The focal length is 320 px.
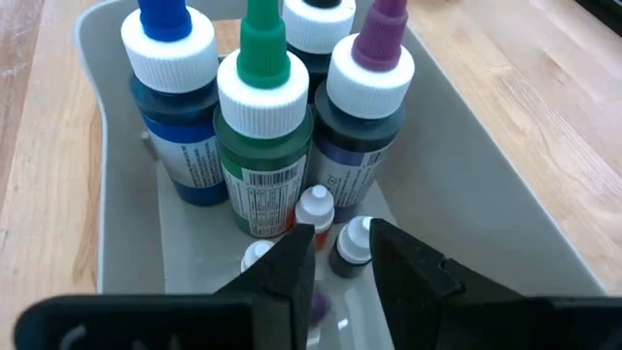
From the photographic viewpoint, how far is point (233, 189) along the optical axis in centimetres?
12.3

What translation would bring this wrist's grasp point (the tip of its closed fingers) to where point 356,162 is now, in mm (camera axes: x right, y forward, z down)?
(6, 10, -23)

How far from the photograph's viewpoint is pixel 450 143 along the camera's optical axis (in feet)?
0.428

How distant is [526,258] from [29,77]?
29.4cm

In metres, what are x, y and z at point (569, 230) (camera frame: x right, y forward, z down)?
(0.158, 0.192, 0.034)

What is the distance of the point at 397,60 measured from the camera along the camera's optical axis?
0.311ft

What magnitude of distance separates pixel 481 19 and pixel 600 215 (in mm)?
218

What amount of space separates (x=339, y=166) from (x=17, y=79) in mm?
229

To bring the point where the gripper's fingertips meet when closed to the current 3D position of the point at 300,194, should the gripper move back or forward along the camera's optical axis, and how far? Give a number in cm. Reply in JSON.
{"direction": "forward", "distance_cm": 2.9}

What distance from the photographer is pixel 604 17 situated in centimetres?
34.5

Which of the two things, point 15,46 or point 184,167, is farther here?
point 15,46

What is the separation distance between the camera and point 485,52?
287 millimetres

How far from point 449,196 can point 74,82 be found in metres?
0.242

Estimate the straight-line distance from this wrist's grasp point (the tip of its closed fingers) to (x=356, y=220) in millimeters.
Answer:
22

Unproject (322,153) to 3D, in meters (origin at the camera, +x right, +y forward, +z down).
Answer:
(0.004, 0.121, -0.009)

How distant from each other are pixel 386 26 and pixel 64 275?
17.3 cm

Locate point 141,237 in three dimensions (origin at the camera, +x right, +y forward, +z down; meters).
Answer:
(-0.073, 0.133, 0.026)

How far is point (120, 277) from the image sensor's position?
0.357ft

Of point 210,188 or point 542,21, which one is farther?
point 542,21

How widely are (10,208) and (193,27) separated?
14.9 cm

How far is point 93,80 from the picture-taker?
0.124 metres

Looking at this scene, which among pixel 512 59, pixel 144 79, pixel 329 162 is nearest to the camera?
pixel 144 79

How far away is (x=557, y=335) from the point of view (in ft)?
0.119

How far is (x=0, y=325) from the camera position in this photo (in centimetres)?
13.3

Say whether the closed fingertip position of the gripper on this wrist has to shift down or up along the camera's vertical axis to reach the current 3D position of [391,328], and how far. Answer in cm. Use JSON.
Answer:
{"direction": "down", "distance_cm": 2.4}

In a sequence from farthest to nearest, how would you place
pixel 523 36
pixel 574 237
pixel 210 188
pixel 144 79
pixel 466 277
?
pixel 523 36 → pixel 574 237 → pixel 210 188 → pixel 144 79 → pixel 466 277

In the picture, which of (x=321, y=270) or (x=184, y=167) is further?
(x=321, y=270)
